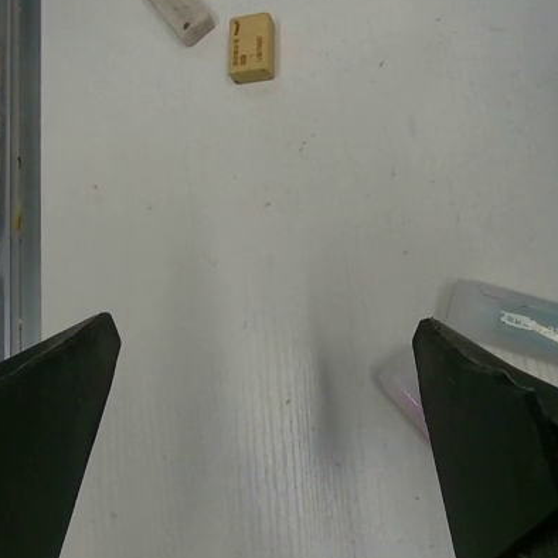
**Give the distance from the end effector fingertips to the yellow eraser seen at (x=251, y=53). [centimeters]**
Looks like 18.4 cm.

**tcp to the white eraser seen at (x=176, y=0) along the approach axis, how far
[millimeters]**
Estimated 229 mm.

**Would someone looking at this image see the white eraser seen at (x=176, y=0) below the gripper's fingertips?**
No.

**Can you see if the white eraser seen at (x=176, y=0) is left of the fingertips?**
Yes

